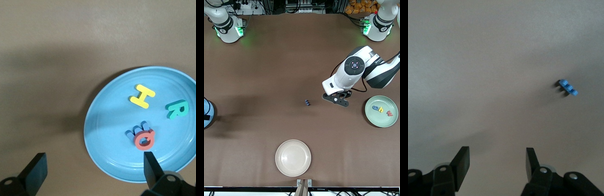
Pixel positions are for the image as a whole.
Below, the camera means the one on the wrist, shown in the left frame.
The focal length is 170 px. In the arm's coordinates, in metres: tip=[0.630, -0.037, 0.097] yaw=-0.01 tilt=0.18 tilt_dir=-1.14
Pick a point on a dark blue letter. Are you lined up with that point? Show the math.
Dark blue letter: at (136, 129)
Going straight down, the gripper lands at: (94, 118)
Offset right in the picture ≈ 0.066 m
Offset up in the picture ≈ -0.025 m
Picture right, in the arm's axes = (cos(yaw), sin(yaw)) = (cos(-0.01), sin(-0.01)) = (1.000, -0.010)
Picture up, in the arm's axes = (-sin(yaw), cos(yaw)) = (0.010, 1.000)
Move = offset right · picture right + offset up · picture up = 0.066 · (1.000, -0.010) + (-0.025) · (0.010, 1.000) = (0.066, -0.026) m
Goal = tip + move = (0.630, -0.037) + (0.066, -0.026) = (0.696, -0.063) m
Length of the move = √(0.066² + (-0.026)²) = 0.071 m
Lined up (within 0.02 m)? 0.071 ≥ 0.02, so no
